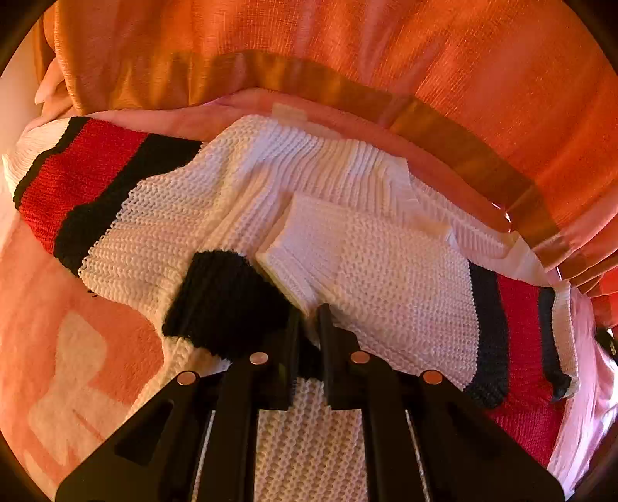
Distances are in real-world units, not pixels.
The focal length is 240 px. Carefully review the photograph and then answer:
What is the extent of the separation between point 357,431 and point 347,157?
0.197m

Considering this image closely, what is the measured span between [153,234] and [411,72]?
0.919ft

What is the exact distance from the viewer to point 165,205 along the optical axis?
0.129 metres

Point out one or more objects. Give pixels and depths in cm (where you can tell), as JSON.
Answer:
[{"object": "white knitted sweater", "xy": [239, 216], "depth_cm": 13.0}, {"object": "orange curtain", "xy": [386, 50]}]

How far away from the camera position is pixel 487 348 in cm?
13.3

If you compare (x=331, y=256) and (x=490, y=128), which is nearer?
(x=331, y=256)

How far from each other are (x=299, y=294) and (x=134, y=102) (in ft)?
0.890

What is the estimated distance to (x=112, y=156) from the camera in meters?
0.142

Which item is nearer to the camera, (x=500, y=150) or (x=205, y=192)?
(x=205, y=192)

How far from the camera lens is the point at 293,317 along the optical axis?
0.107m

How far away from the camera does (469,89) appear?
16.8 cm

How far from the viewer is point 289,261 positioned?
4.84 inches

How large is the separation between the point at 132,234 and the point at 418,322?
17.6cm

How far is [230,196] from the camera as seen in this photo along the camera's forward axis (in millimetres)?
140

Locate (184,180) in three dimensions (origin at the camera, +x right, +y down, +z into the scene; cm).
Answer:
(-8.2, -4.8, 13.9)

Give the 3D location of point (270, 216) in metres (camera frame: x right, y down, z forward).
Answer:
(-0.022, -0.021, 0.137)

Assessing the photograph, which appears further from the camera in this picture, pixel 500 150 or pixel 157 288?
pixel 500 150

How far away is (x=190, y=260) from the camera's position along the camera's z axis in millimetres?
112
